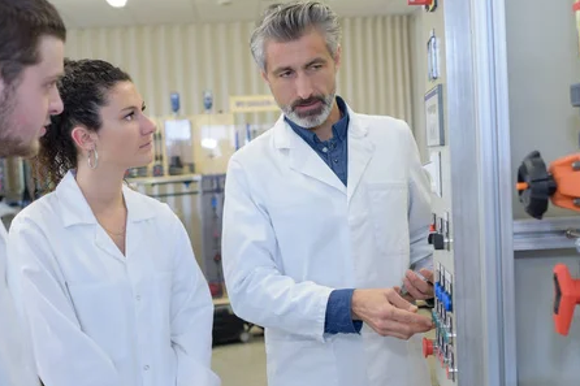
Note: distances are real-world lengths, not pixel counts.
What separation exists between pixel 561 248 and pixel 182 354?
0.90m

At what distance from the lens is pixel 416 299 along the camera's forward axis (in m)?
1.68

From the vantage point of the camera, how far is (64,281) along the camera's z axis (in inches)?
60.6

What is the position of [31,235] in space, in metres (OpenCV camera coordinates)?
(-0.57, 0.09, 1.53)

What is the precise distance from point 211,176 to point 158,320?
4.32 m

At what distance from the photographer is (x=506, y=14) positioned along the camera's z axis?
1.21m

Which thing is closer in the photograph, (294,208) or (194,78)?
(294,208)

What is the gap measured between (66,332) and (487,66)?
1.00 m

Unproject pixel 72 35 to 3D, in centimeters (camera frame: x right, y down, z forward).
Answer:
(-217, -156, 701)

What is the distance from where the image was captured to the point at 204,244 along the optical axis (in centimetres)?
607

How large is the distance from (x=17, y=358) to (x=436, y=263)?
0.83 metres

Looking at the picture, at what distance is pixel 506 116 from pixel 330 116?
73 cm

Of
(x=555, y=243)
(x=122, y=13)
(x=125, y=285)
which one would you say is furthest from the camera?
(x=122, y=13)

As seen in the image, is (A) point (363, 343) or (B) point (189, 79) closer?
(A) point (363, 343)

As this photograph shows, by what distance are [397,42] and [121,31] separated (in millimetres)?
2777

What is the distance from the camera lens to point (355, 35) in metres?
7.13

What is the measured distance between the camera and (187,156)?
607 centimetres

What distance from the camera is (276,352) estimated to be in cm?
174

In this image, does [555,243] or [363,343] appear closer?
[555,243]

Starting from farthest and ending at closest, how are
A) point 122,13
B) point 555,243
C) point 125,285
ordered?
1. point 122,13
2. point 125,285
3. point 555,243

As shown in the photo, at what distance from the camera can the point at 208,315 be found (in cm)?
174

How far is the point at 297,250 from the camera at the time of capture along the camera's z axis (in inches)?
67.1

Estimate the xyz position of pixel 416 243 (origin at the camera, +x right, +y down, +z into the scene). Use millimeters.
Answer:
(329, 132, 1811)
